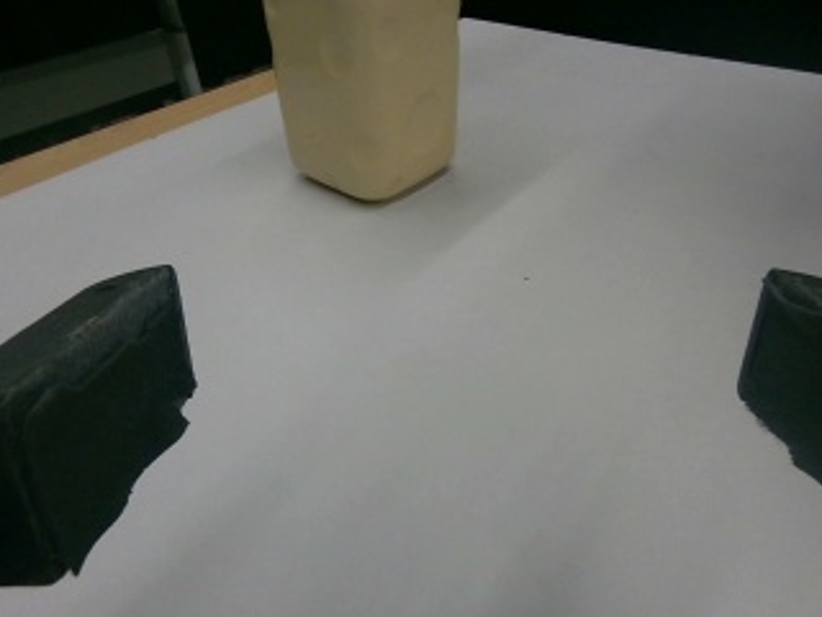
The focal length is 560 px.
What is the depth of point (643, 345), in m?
0.23
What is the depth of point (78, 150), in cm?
42.0
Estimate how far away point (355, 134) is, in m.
0.29
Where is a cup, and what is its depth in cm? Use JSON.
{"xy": [373, 96], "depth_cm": 27.4}
